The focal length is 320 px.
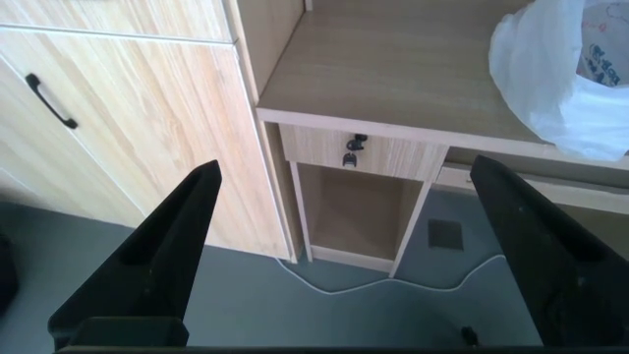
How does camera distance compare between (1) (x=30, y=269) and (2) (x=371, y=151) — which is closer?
(2) (x=371, y=151)

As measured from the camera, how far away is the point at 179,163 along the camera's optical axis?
71.5 centimetres

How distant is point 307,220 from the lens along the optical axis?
2.910ft

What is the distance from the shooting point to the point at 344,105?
0.53m

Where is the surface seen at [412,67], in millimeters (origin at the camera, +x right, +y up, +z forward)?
(179, 211, 587)

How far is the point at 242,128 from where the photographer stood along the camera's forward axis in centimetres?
58.3

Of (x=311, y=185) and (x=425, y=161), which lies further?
(x=311, y=185)

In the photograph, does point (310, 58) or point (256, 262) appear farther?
point (256, 262)

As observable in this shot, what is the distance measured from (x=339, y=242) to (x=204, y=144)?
543 millimetres

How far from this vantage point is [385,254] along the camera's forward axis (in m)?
0.99

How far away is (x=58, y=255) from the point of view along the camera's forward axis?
1.15 m

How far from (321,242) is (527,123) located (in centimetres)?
68.2

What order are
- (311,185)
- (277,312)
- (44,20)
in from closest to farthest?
1. (44,20)
2. (311,185)
3. (277,312)

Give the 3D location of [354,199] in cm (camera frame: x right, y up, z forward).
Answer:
(13.9, -5.2, 110.7)

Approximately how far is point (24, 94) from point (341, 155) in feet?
2.09

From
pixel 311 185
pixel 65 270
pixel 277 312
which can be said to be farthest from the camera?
pixel 65 270

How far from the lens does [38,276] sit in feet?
3.63

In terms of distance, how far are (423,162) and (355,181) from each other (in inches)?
22.92

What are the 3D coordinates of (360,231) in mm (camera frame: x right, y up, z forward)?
(149, -151, 1034)

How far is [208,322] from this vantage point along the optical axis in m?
1.00

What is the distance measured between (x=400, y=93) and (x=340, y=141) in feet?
0.42

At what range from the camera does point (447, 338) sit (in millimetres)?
961

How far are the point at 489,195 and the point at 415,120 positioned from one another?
1.350 feet
